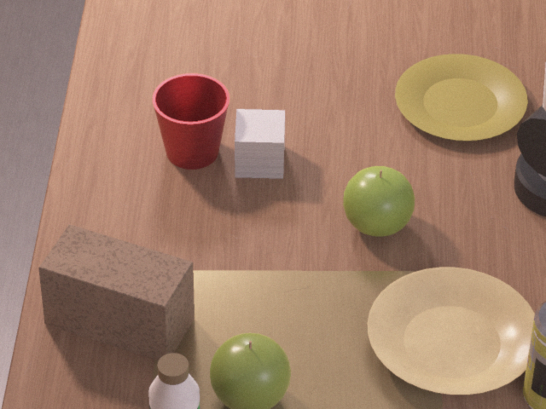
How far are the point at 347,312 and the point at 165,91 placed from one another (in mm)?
358

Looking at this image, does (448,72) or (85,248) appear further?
(448,72)

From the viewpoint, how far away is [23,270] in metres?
3.209

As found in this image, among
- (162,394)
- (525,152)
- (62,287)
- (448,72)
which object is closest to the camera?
(162,394)

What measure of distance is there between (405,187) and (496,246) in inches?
4.99

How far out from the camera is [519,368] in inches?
79.15

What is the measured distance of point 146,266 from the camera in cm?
201.9

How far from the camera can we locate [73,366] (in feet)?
6.680

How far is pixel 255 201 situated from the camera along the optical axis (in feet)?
7.284

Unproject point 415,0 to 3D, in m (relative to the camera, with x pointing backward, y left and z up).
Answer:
(-2.493, -0.185, 0.265)

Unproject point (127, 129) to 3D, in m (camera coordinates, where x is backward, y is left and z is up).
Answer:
(-2.307, 0.174, 0.090)

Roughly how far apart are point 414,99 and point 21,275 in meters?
1.074

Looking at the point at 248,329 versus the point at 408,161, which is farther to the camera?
the point at 408,161

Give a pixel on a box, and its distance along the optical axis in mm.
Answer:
(117,292), 1992 mm

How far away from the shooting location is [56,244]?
6.696 feet

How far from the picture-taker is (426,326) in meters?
2.076

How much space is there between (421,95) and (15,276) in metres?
1.076

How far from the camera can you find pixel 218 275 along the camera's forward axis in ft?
7.000
